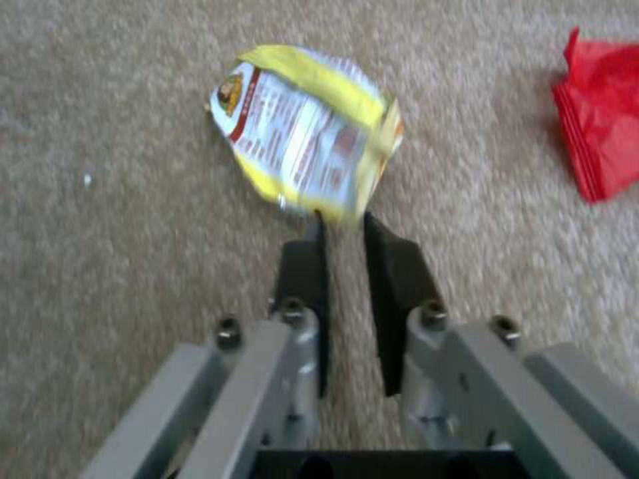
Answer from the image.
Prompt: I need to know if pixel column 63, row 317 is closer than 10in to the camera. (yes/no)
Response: yes

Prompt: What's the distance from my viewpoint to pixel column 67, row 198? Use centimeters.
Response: approx. 14.9cm

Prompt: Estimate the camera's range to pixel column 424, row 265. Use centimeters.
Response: approx. 10.3cm

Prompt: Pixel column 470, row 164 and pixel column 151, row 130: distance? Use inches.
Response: approx. 6.9in

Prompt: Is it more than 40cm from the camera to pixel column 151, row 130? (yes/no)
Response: no

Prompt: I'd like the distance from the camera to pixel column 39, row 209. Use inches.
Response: approx. 5.7in

